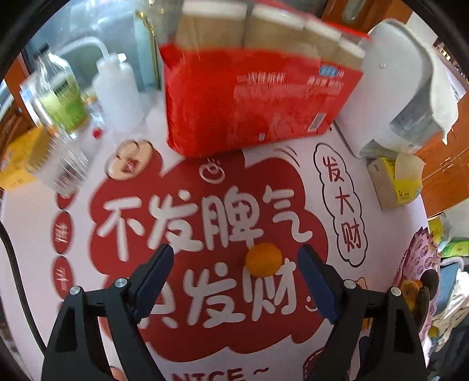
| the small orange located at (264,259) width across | 4.0 cm |
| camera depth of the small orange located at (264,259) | 17.5 cm |
